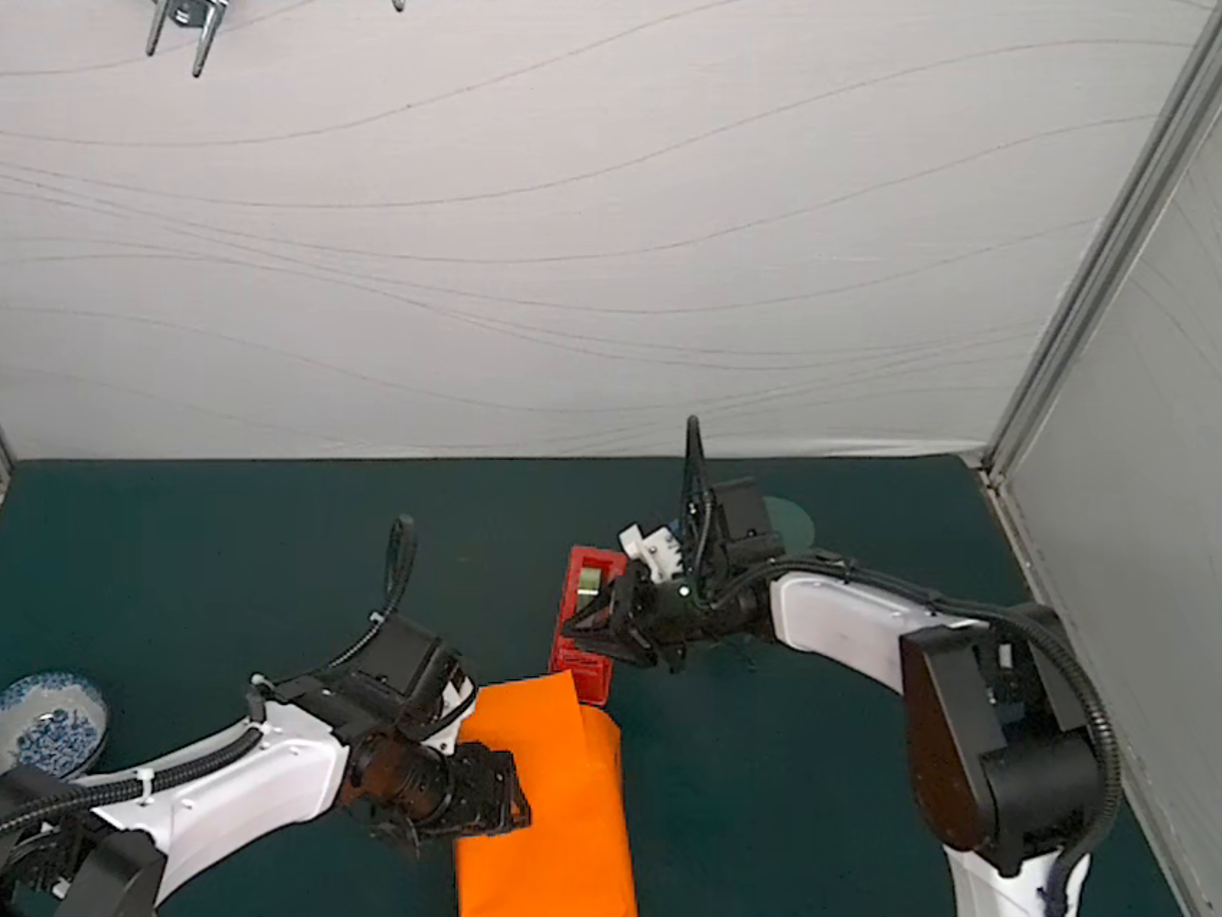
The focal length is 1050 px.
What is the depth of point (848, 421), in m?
1.245
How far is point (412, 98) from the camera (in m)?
0.942
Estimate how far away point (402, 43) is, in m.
0.904
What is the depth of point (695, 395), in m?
1.216
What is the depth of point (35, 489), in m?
1.230
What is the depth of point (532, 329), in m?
1.145
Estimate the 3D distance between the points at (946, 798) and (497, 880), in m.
0.365
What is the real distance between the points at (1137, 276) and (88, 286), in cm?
105.8
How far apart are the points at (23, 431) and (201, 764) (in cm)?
83.0
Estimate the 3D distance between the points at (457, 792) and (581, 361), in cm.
57.5
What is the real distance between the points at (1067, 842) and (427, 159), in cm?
75.2
